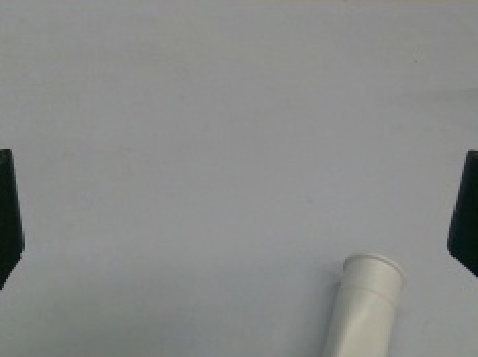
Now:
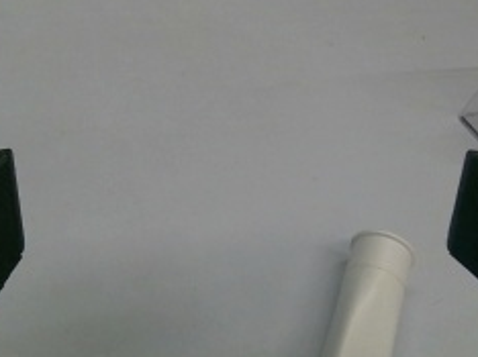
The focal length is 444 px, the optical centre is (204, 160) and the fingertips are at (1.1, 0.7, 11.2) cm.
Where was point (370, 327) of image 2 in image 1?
[362, 349]
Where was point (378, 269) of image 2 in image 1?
[369, 291]
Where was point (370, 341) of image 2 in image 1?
out of view
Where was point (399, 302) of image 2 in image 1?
[390, 324]
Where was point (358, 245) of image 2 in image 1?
[350, 268]
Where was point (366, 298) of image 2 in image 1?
[358, 320]
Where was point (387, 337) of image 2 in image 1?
out of view
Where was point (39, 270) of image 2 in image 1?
[38, 288]
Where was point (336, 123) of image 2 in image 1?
[333, 145]
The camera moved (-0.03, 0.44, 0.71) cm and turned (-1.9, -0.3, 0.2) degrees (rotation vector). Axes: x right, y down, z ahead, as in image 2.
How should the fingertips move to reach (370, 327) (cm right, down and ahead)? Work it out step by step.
Match in image 1: (362, 349)
Lens distortion: small
Corrected for the turn = (362, 349) rotated by (1.9, 0.3, -0.2) degrees = (363, 332)
Parallax in x = 363 - 370 = -7 px, too small to triangulate
Estimated depth ≈ 15.8 cm
Right of the camera = (x - centre x) × depth / focal length = (370 - 204) × 15.8 / 444 = 5.9 cm
Down from the camera = (y - centre y) × depth / focal length = (327 - 160) × 15.8 / 444 = 5.9 cm
From the fingertips = (right, down, depth) - fingertips = (5.9, 5.9, 15.8) - (1.1, 0.7, 11.2) = (4.8, 5.2, 4.6) cm
Would closing now pinch that exact spot? no
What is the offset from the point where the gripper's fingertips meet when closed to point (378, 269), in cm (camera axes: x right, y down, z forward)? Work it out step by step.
Match in image 1: (369, 291)
Lens distortion: small
Corrected for the turn = (369, 291) rotated by (1.9, 0.3, -0.2) degrees = (371, 275)
Parallax in x = 371 - 378 = -7 px, too small to triangulate
Estimated depth ≈ 17.3 cm
Right of the camera = (x - centre x) × depth / focal length = (378 - 204) × 17.3 / 444 = 6.8 cm
Down from the camera = (y - centre y) × depth / focal length = (269 - 160) × 17.3 / 444 = 4.2 cm
From the fingertips = (right, down, depth) - fingertips = (6.8, 4.2, 17.3) - (1.1, 0.7, 11.2) = (5.7, 3.5, 6.1) cm
Would closing now pinch that exact spot? no
